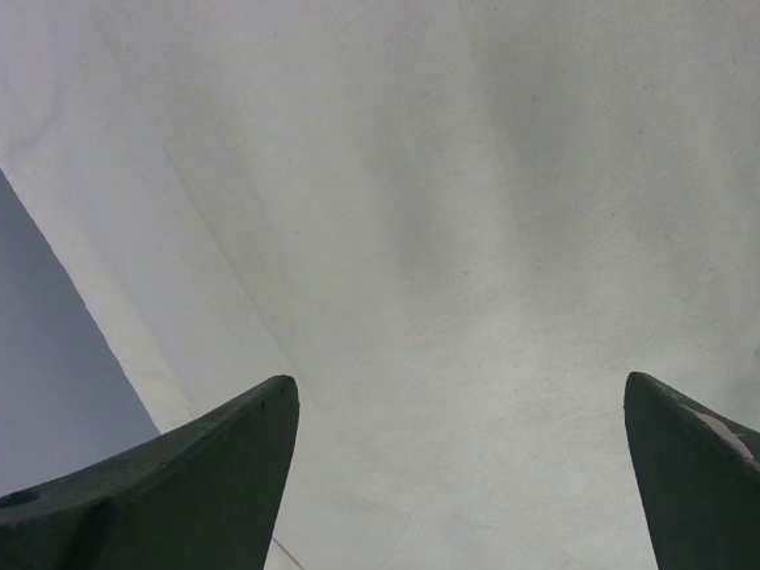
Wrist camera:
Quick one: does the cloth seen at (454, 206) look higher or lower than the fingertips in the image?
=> higher
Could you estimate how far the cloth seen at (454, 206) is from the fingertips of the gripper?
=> 0.08 metres
